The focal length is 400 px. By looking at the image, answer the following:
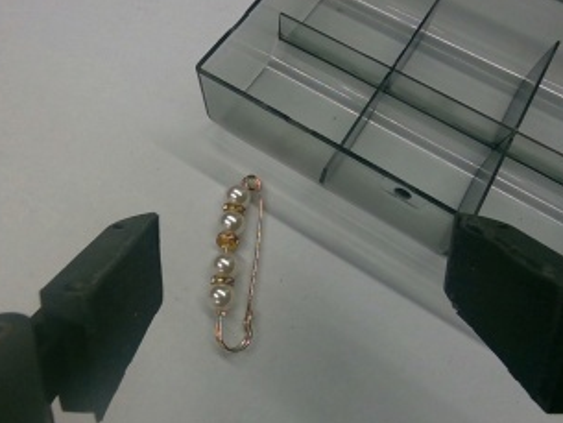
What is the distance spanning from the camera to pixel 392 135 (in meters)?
0.197

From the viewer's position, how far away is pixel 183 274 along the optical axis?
170 millimetres

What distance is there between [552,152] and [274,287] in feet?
0.437

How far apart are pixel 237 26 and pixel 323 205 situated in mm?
85

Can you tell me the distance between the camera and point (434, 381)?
0.522 ft

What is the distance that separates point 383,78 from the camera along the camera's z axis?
7.72 inches

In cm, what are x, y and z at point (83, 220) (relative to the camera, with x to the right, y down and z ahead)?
(-8.9, 0.4, 17.7)

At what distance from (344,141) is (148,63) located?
0.111 meters

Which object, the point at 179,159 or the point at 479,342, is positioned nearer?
the point at 479,342

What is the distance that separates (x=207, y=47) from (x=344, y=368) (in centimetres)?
17.3

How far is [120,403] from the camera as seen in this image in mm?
151

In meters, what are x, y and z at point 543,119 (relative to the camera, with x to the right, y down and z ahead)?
(0.131, -0.046, 0.205)

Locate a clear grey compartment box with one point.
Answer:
[431,109]

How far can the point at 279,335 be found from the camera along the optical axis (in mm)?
163

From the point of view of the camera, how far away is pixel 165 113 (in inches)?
7.82

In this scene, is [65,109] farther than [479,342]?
Yes

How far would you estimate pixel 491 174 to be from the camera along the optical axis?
6.68 inches

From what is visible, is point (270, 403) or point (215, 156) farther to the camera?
point (215, 156)
